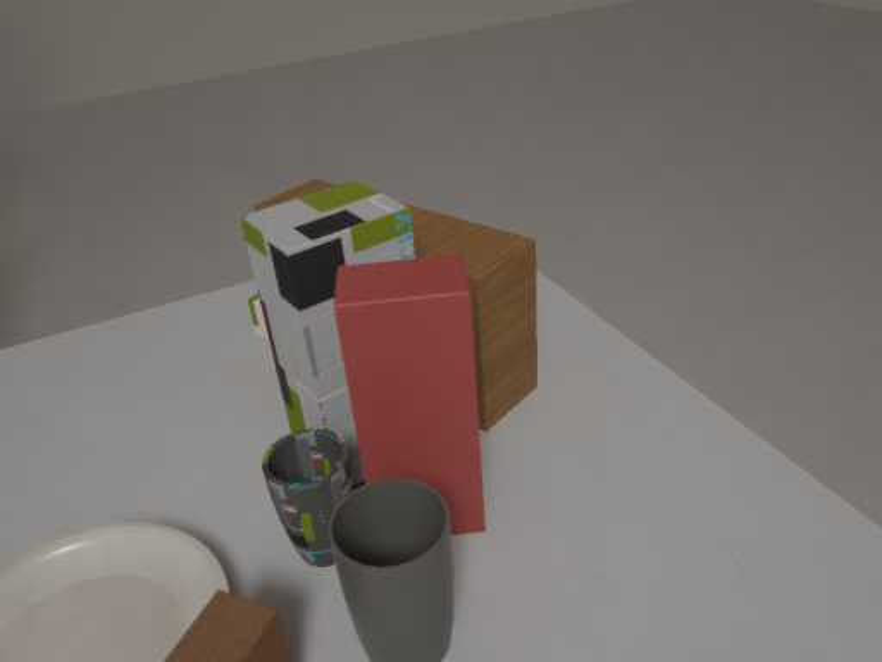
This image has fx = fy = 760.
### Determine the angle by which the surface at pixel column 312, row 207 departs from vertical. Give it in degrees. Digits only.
90

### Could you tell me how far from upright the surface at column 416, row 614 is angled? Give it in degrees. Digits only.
2

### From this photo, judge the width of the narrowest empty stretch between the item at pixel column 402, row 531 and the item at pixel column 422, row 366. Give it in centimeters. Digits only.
4.1

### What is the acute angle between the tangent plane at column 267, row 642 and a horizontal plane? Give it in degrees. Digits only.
89

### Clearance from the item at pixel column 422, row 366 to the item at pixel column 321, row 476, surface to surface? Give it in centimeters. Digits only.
0.7

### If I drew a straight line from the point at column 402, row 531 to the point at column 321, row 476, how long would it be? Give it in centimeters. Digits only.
8.4

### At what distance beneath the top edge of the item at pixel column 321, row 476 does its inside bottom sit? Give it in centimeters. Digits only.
7.0

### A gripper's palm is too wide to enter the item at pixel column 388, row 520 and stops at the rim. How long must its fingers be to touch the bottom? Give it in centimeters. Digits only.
8.8

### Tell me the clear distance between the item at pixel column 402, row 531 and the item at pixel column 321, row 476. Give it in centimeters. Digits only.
3.3

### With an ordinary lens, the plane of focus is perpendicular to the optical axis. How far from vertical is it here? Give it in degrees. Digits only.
33

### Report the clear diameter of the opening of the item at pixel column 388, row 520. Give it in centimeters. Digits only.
5.7

